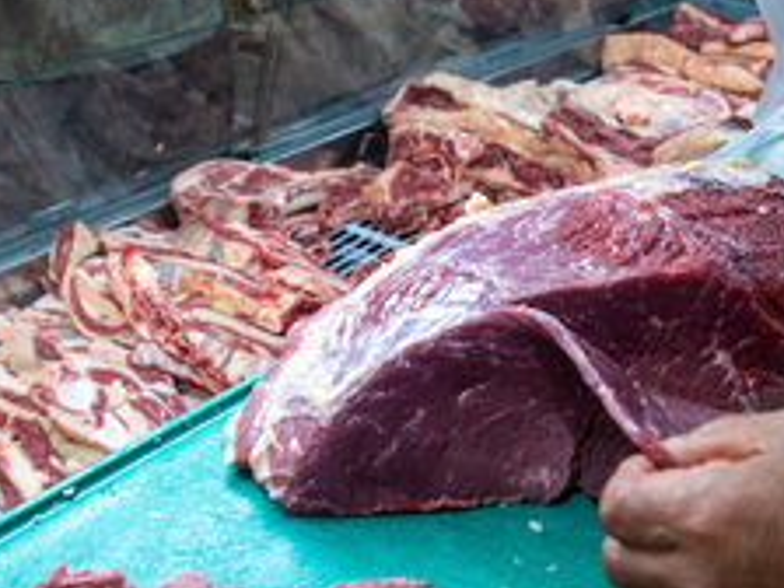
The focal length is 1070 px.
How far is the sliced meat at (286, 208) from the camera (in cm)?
86.8
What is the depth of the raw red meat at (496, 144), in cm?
94.0
